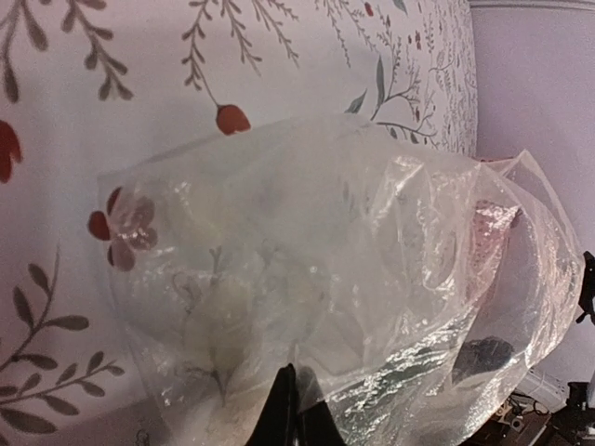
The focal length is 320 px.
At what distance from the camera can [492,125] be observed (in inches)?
24.07

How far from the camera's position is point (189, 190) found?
0.241 ft

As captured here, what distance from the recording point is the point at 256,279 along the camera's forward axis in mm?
96

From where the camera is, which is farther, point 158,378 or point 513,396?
point 513,396

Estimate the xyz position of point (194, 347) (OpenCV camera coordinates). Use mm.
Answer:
(-28, 36, 80)

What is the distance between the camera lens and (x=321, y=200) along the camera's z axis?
11.6 cm

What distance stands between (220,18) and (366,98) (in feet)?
0.29

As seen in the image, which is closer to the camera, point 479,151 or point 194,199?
point 194,199

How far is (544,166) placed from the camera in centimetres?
55.8

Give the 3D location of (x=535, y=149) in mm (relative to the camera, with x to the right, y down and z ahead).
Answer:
(544, -157, 563)

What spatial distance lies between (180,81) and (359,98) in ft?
0.30

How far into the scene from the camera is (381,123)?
0.16 m

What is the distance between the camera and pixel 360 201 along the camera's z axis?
0.459 feet

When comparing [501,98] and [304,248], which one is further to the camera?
[501,98]

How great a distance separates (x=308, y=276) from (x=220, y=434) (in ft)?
0.22

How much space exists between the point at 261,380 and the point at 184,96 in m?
0.10

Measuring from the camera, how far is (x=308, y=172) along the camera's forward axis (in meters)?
0.11

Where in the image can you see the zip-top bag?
(334, 279)
